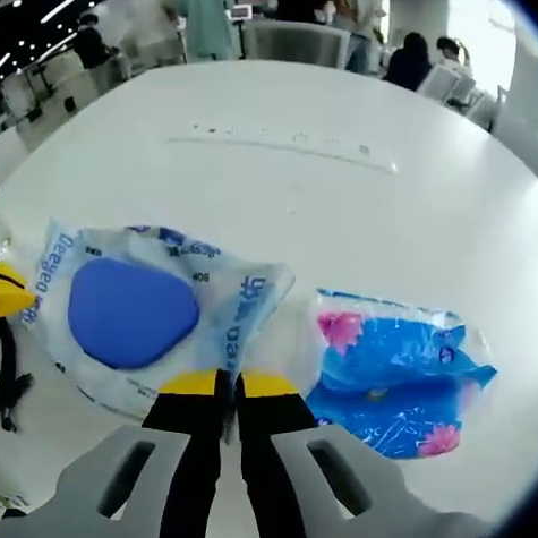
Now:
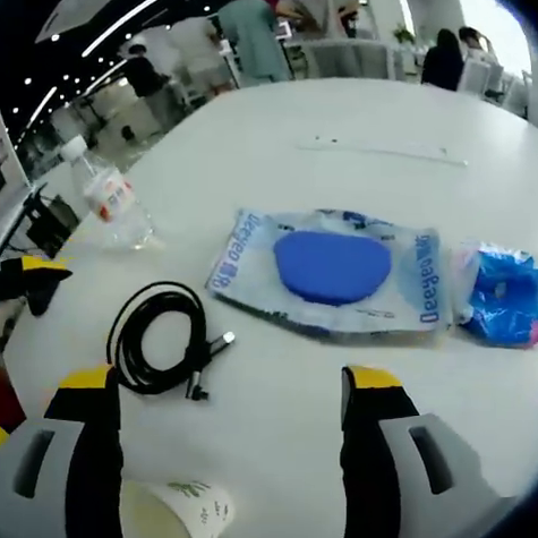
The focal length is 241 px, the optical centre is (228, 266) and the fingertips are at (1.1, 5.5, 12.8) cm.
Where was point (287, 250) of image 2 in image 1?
[81, 286]
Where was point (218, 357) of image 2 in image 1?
[25, 394]
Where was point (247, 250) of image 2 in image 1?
[54, 279]
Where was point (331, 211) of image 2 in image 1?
[144, 228]
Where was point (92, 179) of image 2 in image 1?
out of view
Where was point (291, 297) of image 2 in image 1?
[75, 347]
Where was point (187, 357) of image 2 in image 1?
out of view
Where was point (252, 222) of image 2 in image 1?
[62, 244]
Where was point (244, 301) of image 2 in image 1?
[41, 342]
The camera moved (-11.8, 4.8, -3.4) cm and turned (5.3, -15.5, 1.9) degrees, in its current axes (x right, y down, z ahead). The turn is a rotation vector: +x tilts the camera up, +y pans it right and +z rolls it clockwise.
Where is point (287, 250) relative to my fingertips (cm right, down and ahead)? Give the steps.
Same point in image 1: (81, 286)
Lens distortion: too large to triangulate
Depth ≈ 21.4 cm
Right of the camera = (x − centre x) × depth / focal length = (287 − 228) × 21.4 / 241 = 5.2 cm
Down from the camera = (y − centre y) × depth / focal length = (250 − 266) × 21.4 / 241 = -1.4 cm
Offset = (right, down, depth) − fingertips = (5.2, -1.4, 21.4) − (1.1, 5.5, 12.8) = (4.1, -6.9, 8.6) cm
Is that point where the fingertips would close? no
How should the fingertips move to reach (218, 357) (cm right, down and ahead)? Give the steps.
Same point in image 1: (25, 394)
Lens distortion: too large to triangulate
Depth ≈ 18.8 cm
Right of the camera ≈ -0.8 cm
Down from the camera ≈ 7.5 cm
Offset = (right, down, depth) − fingertips = (-0.8, 7.5, 18.8) − (1.1, 5.5, 12.8) = (-1.9, 2.0, 6.0) cm
Is that point where the fingertips would close? no
